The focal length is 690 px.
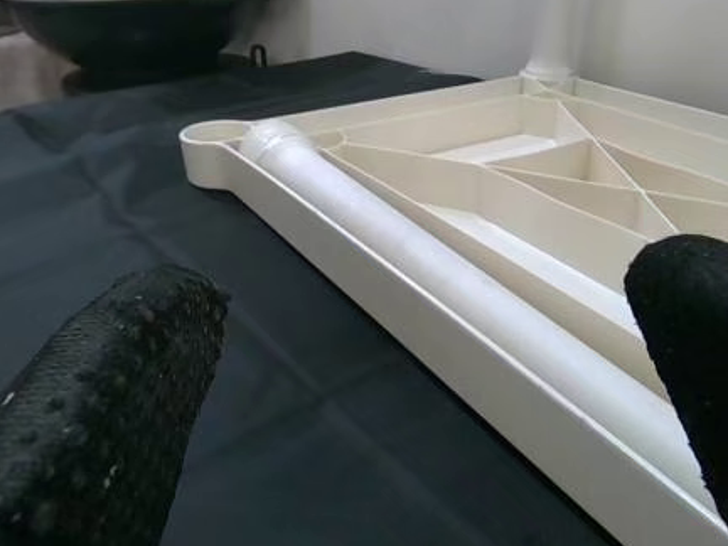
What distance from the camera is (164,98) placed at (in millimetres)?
714

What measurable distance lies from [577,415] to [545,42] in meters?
0.485

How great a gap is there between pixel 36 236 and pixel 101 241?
4.5 centimetres

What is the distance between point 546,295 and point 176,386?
0.783 feet

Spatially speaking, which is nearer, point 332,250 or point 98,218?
point 332,250

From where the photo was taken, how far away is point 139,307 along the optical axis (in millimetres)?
82

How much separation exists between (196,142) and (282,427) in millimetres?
282

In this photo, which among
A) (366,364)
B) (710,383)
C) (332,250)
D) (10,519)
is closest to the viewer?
(10,519)

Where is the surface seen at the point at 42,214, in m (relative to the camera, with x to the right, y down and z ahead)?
(-0.215, -0.040, 0.458)

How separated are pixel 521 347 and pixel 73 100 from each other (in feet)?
2.032

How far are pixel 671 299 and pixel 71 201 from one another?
46.3 centimetres

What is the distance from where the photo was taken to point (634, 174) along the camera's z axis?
458 mm

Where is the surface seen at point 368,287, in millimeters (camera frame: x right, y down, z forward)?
(2, 6, 335)

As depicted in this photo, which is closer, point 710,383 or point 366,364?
point 710,383

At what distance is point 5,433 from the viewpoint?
0.204 ft

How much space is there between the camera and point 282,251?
0.406 meters

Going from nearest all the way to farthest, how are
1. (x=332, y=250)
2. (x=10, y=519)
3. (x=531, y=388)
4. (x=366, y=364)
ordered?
(x=10, y=519) → (x=531, y=388) → (x=366, y=364) → (x=332, y=250)

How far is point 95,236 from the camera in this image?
0.428 meters

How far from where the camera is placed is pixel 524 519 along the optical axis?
0.229 metres

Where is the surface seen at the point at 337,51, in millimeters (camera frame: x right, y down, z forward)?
(-36, -310, 927)

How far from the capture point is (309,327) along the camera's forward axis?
33.5cm

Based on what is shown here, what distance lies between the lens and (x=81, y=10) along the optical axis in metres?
0.815

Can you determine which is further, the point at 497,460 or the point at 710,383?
the point at 497,460
